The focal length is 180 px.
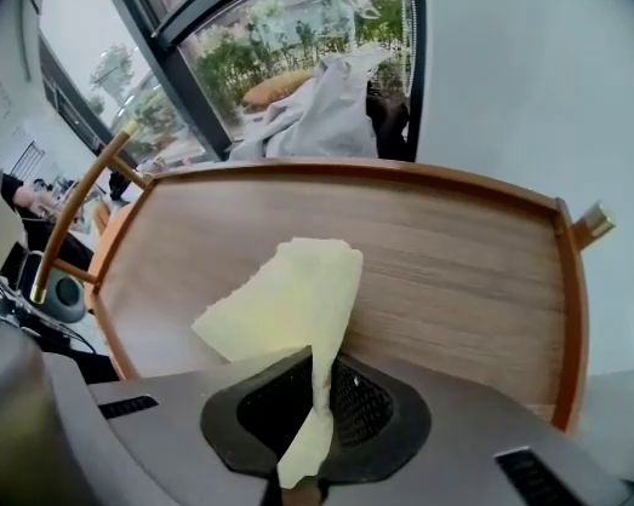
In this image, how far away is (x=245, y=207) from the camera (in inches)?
7.40

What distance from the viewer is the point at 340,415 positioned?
78 millimetres

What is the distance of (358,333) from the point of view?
0.107 metres

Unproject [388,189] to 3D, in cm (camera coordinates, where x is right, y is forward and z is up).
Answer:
(6.1, 14.6, 5.5)

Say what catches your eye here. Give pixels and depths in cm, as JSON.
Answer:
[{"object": "cloth", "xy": [290, 297], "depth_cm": 11.7}]

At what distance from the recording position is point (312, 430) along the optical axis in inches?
3.42

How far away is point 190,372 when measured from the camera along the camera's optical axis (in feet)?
0.404

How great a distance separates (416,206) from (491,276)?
0.250 ft

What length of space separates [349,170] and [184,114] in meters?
0.953

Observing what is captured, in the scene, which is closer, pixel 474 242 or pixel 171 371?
pixel 474 242

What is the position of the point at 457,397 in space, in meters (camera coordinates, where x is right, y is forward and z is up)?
(0.082, 0.072, -0.084)

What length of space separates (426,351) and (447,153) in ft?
0.995

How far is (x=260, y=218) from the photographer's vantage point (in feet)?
0.571

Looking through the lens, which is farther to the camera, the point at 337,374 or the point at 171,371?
the point at 171,371

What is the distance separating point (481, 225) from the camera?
11.0cm

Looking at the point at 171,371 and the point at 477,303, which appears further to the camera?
the point at 171,371

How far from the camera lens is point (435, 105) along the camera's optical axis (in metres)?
0.186

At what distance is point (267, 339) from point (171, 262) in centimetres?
17.0
